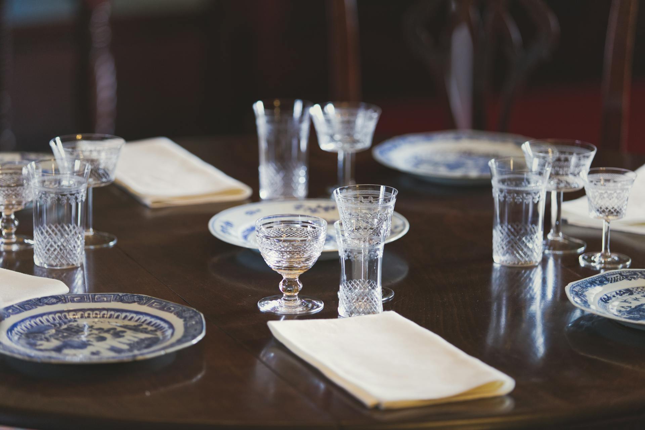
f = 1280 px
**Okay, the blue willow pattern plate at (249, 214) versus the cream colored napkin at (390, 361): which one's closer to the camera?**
The cream colored napkin.

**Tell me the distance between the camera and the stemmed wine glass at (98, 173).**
Roughly 1.59 m.

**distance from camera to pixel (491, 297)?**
Roughly 1.39 m.

